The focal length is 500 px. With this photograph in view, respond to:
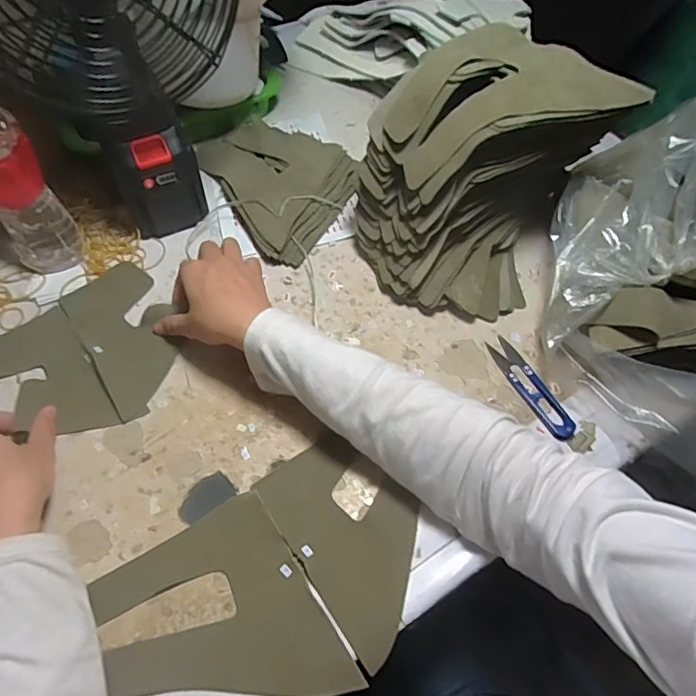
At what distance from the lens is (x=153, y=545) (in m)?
0.362

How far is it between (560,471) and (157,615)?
0.280 meters

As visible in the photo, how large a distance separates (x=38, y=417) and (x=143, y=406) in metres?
0.076

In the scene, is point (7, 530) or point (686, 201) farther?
point (686, 201)

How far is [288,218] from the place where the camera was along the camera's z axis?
1.613 feet

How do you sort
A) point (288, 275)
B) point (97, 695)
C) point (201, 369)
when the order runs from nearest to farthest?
point (97, 695) → point (201, 369) → point (288, 275)

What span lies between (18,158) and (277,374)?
0.273 meters

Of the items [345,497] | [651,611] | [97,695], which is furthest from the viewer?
[345,497]

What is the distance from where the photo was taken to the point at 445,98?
399mm

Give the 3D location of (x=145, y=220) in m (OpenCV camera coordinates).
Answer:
(-0.198, -0.124, 0.491)

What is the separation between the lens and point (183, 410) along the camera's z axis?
0.416 m

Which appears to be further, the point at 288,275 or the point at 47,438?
the point at 288,275

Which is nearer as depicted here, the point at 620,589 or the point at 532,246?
the point at 620,589

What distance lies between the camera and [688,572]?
0.737 ft

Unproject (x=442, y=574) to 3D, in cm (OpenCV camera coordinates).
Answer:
(6.7, 16.0, 35.5)

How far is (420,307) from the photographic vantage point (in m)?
0.467

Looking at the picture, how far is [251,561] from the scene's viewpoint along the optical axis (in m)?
0.354

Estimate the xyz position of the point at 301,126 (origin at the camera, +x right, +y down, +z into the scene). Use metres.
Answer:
(-0.057, -0.270, 0.613)

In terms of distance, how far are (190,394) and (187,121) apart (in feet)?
1.084

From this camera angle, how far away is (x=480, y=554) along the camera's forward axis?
1.184ft

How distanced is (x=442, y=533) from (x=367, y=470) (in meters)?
0.072

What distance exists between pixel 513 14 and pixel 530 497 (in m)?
0.533

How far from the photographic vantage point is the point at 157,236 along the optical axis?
513 mm
